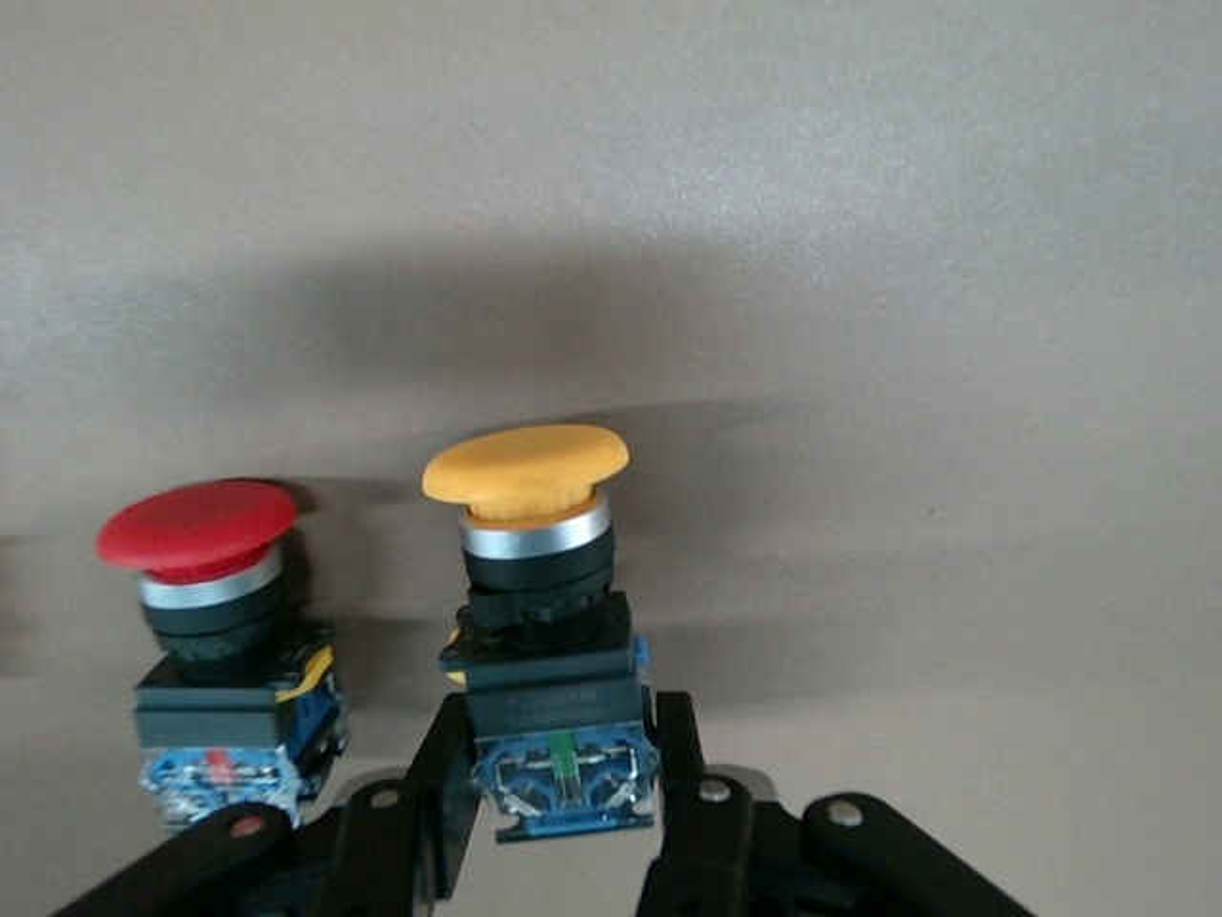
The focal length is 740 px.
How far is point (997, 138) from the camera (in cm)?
15.3
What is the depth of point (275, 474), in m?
0.179
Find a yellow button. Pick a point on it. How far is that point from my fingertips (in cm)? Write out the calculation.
Where the fingertips would meet: pixel (566, 730), depth ≈ 16.4 cm
Yellow button: pixel (527, 472), depth ≈ 14.3 cm
Forward = object depth − fingertip depth = 14.3 − 16.4 = -2.1 cm
Right of the fingertips ≈ -0.6 cm
Down from the fingertips ≈ -5.8 cm
Straight-line distance = √(forward² + right² + down²) = √((-2.1)² + (-0.6)² + (-5.8)²) = 6.2 cm
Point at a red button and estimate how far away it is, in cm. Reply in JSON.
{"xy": [197, 533], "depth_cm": 15.6}
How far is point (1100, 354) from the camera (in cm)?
16.4
